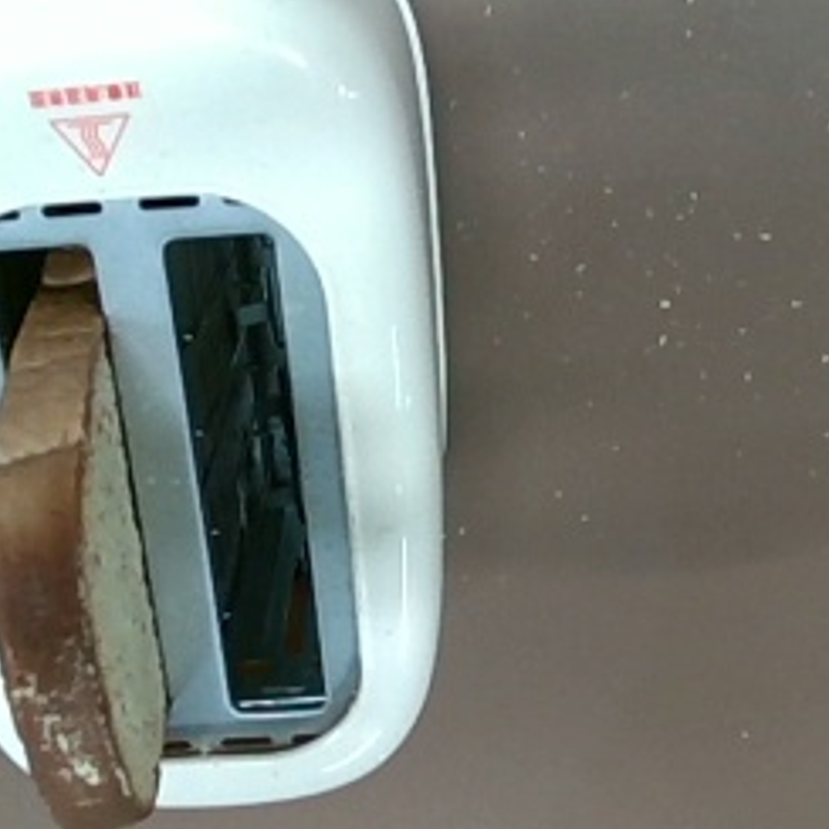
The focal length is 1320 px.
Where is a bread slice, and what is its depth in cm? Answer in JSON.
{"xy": [55, 495], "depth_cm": 25.8}
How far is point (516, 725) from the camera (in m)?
0.54
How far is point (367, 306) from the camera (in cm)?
29.8
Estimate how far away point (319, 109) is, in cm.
28.1
